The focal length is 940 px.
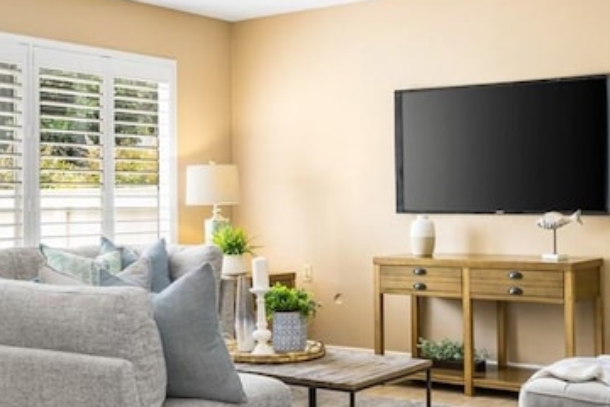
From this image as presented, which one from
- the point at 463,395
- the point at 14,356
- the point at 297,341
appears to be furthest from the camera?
the point at 463,395

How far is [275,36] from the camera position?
23.1 feet

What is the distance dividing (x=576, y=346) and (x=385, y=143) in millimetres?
1864

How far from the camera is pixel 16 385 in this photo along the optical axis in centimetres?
296

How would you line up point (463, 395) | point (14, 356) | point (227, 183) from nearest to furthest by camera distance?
point (14, 356), point (463, 395), point (227, 183)

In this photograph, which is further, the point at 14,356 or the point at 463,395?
the point at 463,395

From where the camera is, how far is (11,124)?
565 cm

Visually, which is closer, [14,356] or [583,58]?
[14,356]

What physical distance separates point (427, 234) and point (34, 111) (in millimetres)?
2540

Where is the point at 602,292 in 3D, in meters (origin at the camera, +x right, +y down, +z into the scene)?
(1.74, 0.52, 5.53)

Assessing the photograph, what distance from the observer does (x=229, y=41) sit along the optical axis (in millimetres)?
7320

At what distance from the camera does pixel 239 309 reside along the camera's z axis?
13.8ft

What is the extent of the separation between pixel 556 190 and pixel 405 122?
45.1 inches

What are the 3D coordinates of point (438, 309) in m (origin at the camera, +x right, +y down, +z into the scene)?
(0.87, 0.70, 6.21)

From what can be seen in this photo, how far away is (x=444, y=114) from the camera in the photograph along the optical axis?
612cm

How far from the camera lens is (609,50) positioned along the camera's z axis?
555cm

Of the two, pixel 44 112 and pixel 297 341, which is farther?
pixel 44 112

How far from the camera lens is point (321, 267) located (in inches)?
268

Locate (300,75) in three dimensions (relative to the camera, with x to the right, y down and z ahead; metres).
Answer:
(-0.03, -0.94, 6.92)

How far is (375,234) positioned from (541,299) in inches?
61.6

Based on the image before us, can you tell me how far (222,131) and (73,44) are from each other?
155 centimetres

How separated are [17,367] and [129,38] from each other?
3895 mm

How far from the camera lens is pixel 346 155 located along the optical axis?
6.69 metres
